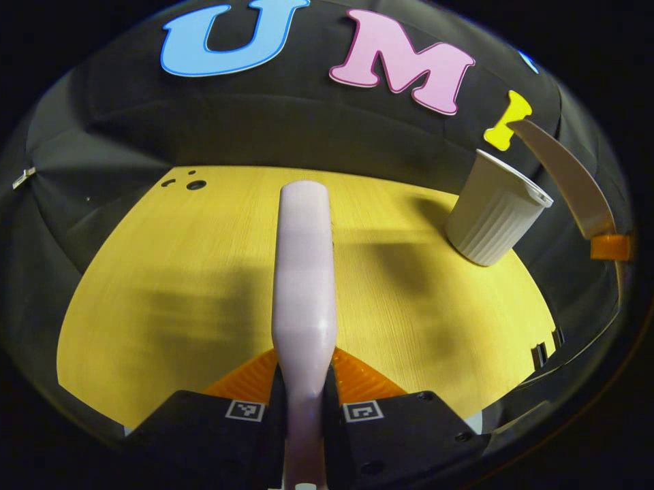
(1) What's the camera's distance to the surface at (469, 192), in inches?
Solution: 14.8 in
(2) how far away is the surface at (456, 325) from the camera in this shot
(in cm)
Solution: 27.3 cm
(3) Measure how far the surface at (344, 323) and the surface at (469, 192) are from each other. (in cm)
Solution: 38.6 cm
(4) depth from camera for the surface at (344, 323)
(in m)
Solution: 0.252 m
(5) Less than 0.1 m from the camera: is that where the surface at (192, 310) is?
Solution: nope
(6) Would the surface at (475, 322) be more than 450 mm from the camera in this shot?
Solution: nope
